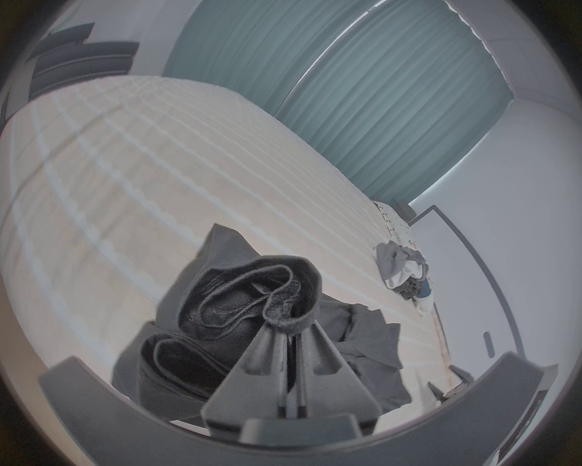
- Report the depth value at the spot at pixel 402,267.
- about 45.1 cm
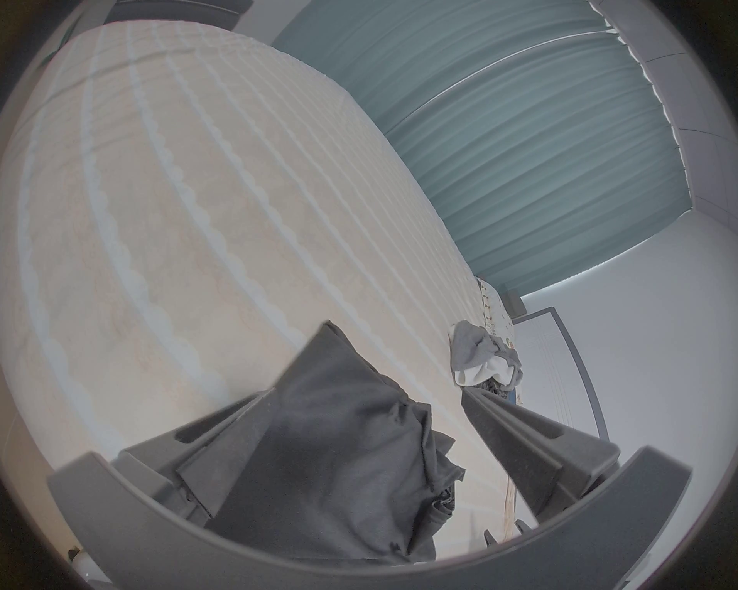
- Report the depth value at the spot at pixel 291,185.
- about 23.9 cm
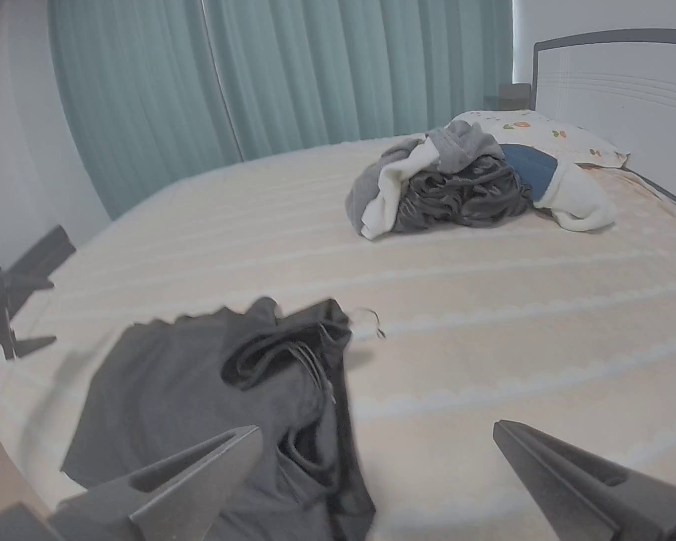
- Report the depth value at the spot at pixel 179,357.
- about 21.2 cm
